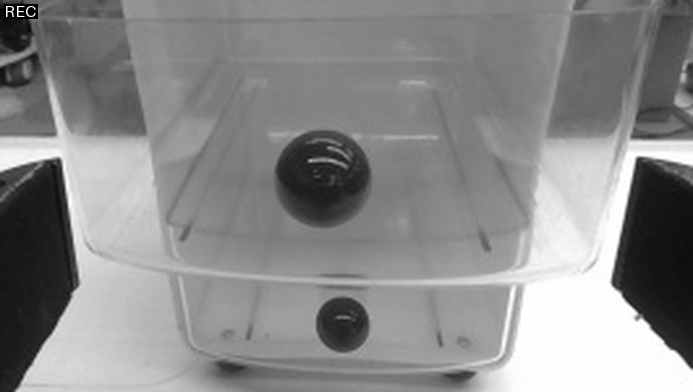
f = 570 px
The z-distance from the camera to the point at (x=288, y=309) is 210 millimeters.
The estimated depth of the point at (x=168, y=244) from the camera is 122 millimeters.
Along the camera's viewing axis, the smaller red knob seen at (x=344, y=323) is 183 millimeters out.
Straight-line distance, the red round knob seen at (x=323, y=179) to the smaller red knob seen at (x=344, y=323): 96 millimeters.
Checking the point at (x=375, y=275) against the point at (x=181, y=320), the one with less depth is the point at (x=375, y=275).
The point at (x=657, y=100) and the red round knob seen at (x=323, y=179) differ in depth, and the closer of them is the red round knob seen at (x=323, y=179).
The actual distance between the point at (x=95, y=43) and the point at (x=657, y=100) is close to 2298 millimeters.
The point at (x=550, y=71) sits 104 millimeters from the camera.
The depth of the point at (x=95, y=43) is 104 millimeters.
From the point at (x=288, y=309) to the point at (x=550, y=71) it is 136 millimeters.
